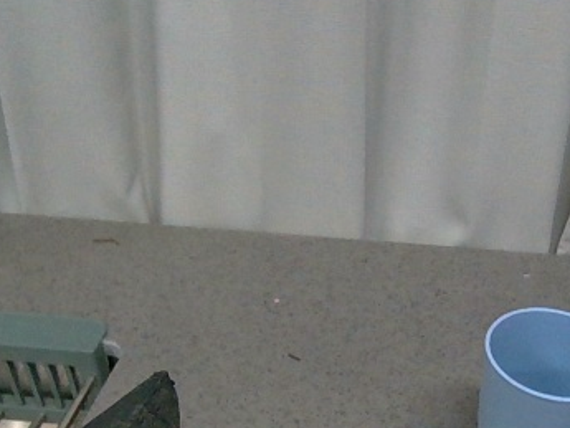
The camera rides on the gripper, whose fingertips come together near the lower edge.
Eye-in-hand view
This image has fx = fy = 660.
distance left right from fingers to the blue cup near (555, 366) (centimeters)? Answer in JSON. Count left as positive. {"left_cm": -10.0}
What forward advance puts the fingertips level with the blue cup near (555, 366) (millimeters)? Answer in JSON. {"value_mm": 255}
